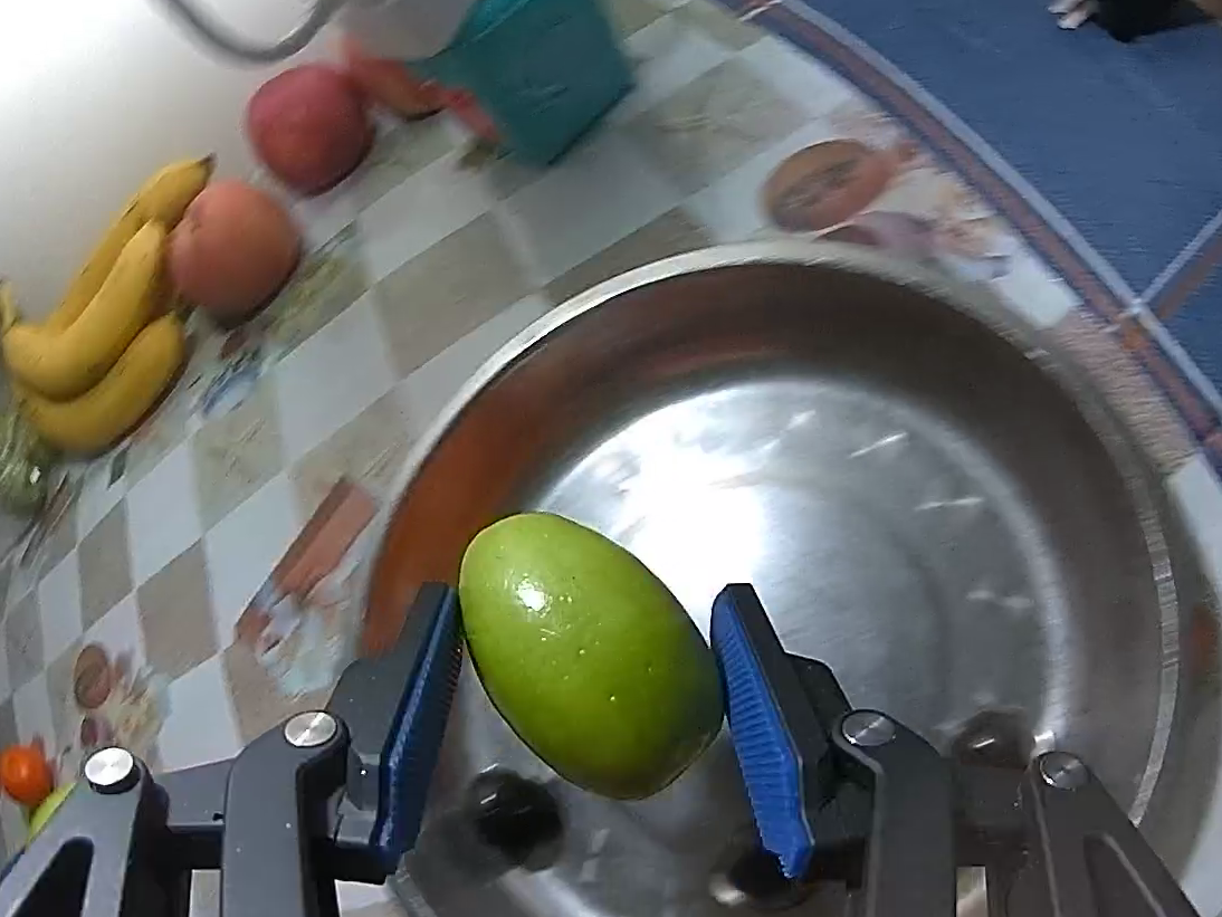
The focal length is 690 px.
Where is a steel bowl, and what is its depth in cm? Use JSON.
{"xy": [840, 430], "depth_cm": 19.0}
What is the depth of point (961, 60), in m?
0.223
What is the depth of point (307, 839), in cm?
5.6
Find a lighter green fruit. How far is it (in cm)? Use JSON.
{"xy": [585, 652], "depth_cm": 9.8}
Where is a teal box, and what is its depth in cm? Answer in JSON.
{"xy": [536, 53], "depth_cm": 24.3}
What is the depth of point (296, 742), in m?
0.070
